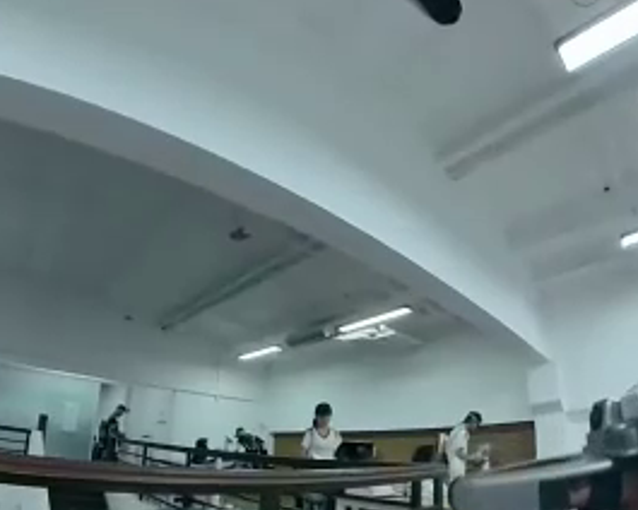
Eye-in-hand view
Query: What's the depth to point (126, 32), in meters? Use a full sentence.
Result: The depth of point (126, 32) is 1.371 meters.
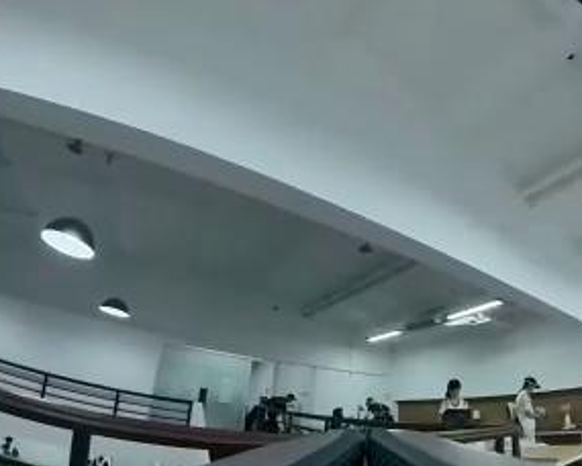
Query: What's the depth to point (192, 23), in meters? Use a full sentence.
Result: The depth of point (192, 23) is 1.883 meters.
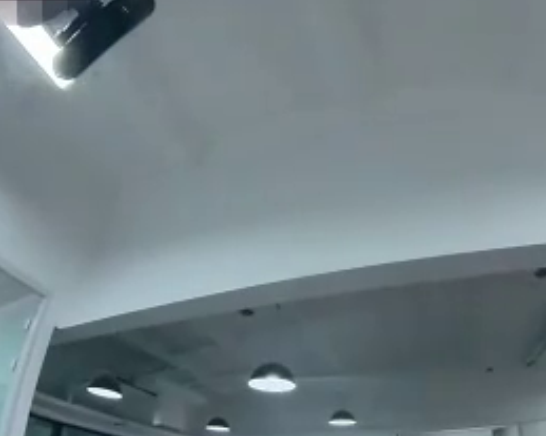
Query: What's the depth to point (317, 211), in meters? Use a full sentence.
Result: The depth of point (317, 211) is 1.961 meters.
